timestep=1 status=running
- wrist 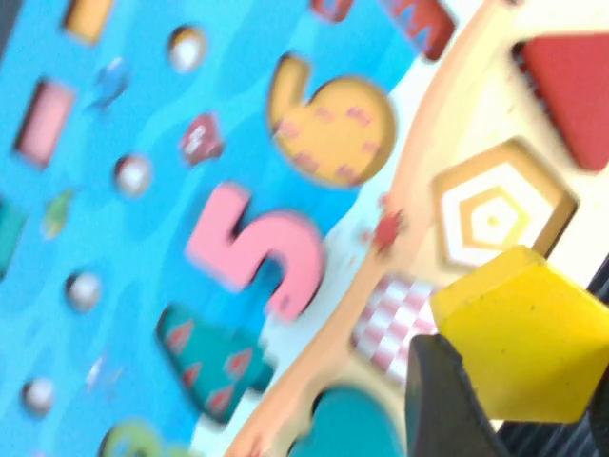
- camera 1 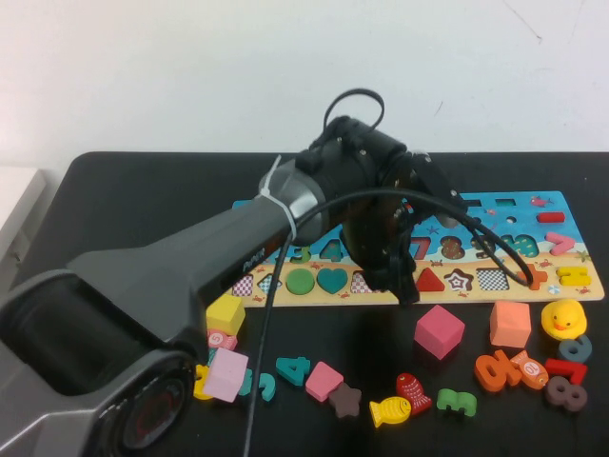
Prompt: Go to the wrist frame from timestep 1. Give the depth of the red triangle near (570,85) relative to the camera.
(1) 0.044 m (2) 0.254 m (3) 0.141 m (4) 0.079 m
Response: (3) 0.141 m

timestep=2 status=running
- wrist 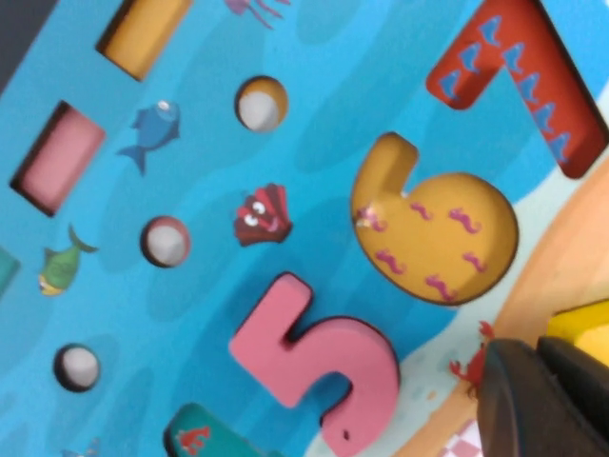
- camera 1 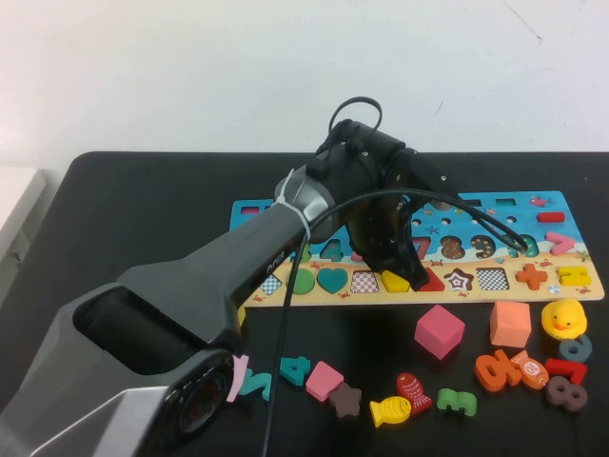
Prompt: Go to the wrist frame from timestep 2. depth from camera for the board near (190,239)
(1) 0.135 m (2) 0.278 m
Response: (1) 0.135 m

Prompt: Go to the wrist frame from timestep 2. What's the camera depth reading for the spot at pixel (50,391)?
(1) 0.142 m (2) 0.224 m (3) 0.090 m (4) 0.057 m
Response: (1) 0.142 m

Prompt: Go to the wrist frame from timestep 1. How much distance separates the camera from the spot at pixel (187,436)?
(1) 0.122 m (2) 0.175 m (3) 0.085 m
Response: (2) 0.175 m

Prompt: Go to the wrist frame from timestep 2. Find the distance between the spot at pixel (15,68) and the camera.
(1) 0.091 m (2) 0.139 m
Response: (2) 0.139 m

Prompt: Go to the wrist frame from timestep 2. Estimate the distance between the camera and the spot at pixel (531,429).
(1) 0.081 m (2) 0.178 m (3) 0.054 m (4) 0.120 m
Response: (1) 0.081 m

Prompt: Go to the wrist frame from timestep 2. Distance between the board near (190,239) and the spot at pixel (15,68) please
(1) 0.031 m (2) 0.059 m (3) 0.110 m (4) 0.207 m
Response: (2) 0.059 m

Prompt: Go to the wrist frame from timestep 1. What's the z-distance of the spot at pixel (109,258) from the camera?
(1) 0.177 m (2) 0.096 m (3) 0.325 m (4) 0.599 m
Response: (1) 0.177 m

